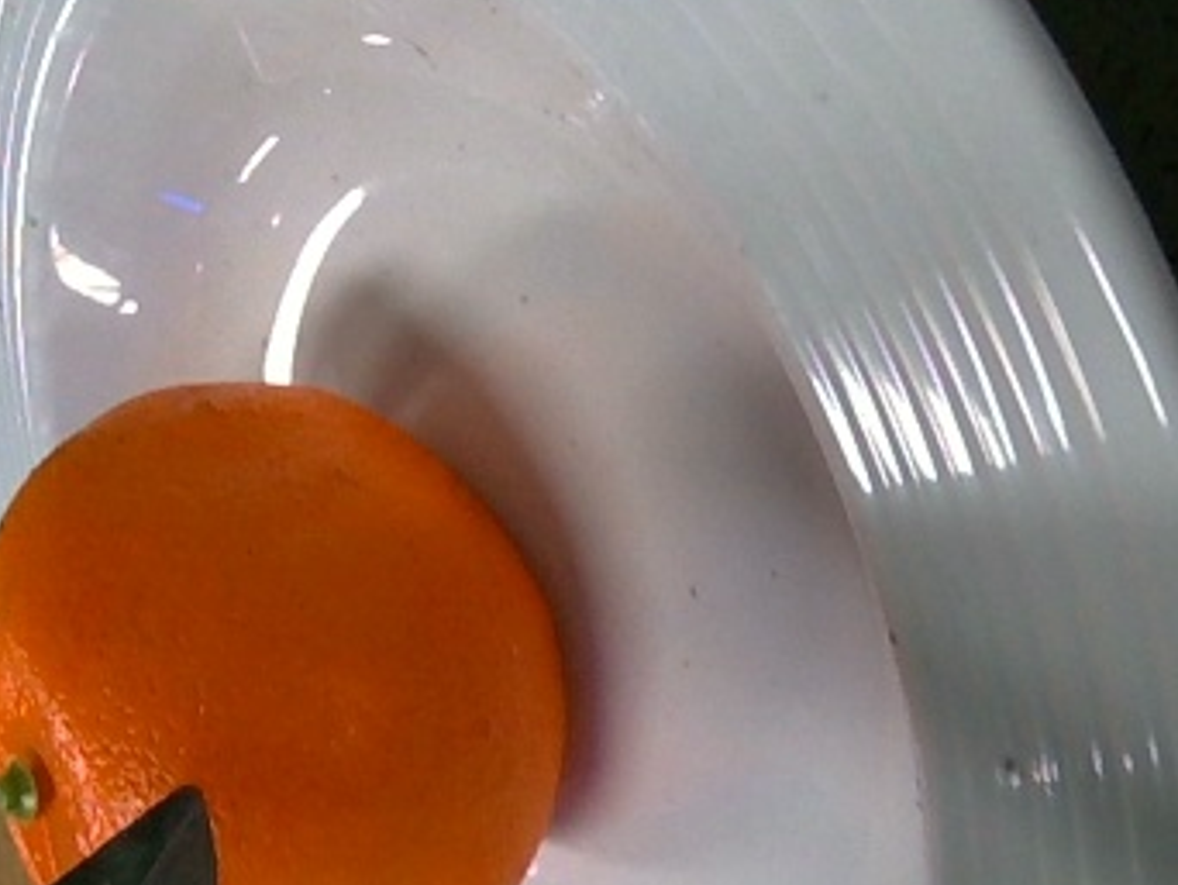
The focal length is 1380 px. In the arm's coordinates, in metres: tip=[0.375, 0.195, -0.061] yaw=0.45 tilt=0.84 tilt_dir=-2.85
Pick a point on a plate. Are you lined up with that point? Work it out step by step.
Plate: pixel (508, 60)
Where the gripper would land if lowered straight down: (797, 792)
Offset right in the image ≈ -0.053 m
Offset up in the image ≈ 0.048 m
Image right, in the arm's axes = (cos(yaw), sin(yaw)) = (cos(0.45), sin(0.45)) = (0.900, 0.435)
Image up, in the arm's axes = (-sin(yaw), cos(yaw)) = (-0.435, 0.900)
Move = offset right · image right + offset up · image up = -0.053 · (0.900, 0.435) + 0.048 · (-0.435, 0.900) = (-0.069, 0.020) m
New position = tip + move = (0.375, 0.195) + (-0.069, 0.020) = (0.306, 0.215) m
Distance to move = √((-0.069)² + 0.020²) = 0.072 m
Lined up (within 0.02 m)? 0.072 ≥ 0.02, so no
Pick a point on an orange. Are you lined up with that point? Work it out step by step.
Orange: pixel (246, 600)
Where the gripper would land if lowered straight down: (797, 792)
Offset right in the image ≈ -0.061 m
Offset up in the image ≈ -0.004 m
Image right, in the arm's axes = (cos(yaw), sin(yaw)) = (cos(0.45), sin(0.45)) = (0.900, 0.435)
Image up, in the arm's axes = (-sin(yaw), cos(yaw)) = (-0.435, 0.900)
Move = offset right · image right + offset up · image up = -0.061 · (0.900, 0.435) + (-0.004) · (-0.435, 0.900) = (-0.053, -0.030) m
New position = tip + move = (0.375, 0.195) + (-0.053, -0.030) = (0.322, 0.165) m
Distance to move = √((-0.053)² + (-0.030)²) = 0.061 m
Lined up (within 0.02 m)? 0.061 ≥ 0.02, so no
